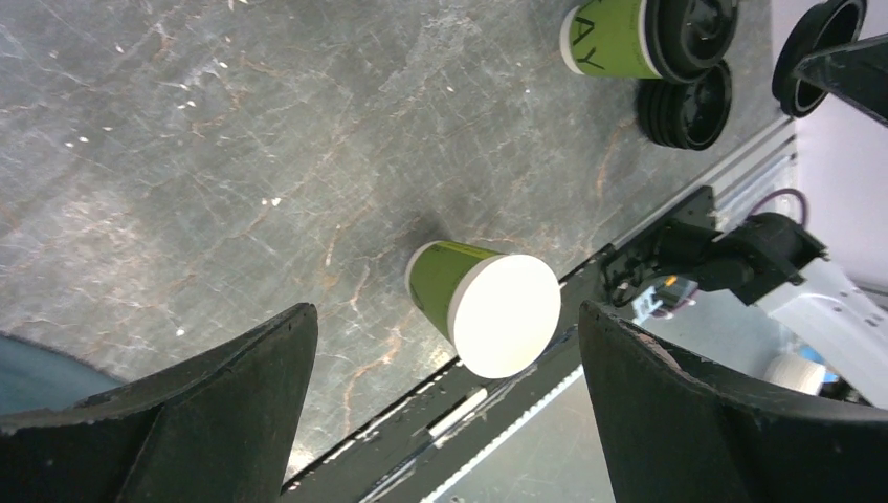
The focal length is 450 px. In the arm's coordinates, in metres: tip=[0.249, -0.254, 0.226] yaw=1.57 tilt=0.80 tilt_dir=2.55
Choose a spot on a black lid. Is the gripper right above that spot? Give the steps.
Black lid: at (830, 23)
Going straight down, the gripper lands at: (300, 217)
Gap right in the image ≈ 0.334 m
Gap up in the image ≈ 0.133 m
Image right, in the arm's axes = (cos(yaw), sin(yaw)) = (cos(1.57), sin(1.57)) = (0.001, 1.000)
Image up, in the arm's axes = (-sin(yaw), cos(yaw)) = (-1.000, 0.001)
Move = gap right × image right + gap up × image up = 0.334 × (0.001, 1.000) + 0.133 × (-1.000, 0.001) = (-0.133, 0.334) m
Target = tip + move = (0.249, -0.254) + (-0.133, 0.334) = (0.116, 0.080) m
Length of the move = √((-0.133)² + 0.334²) = 0.360 m
Lined up (within 0.02 m)? 0.360 ≥ 0.02, so no
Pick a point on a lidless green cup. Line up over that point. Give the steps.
Lidless green cup: at (485, 292)
Going straight down, the gripper lands at: (300, 217)
Gap right in the image ≈ 0.090 m
Gap up in the image ≈ -0.041 m
Image right, in the arm's axes = (cos(yaw), sin(yaw)) = (cos(1.57), sin(1.57)) = (0.001, 1.000)
Image up, in the arm's axes = (-sin(yaw), cos(yaw)) = (-1.000, 0.001)
Move = gap right × image right + gap up × image up = 0.090 × (0.001, 1.000) + (-0.041) × (-1.000, 0.001) = (0.041, 0.090) m
Target = tip + move = (0.249, -0.254) + (0.041, 0.090) = (0.290, -0.164) m
Length of the move = √(0.041² + 0.090²) = 0.099 m
Already lined up (within 0.02 m)? 0.099 ≥ 0.02, so no
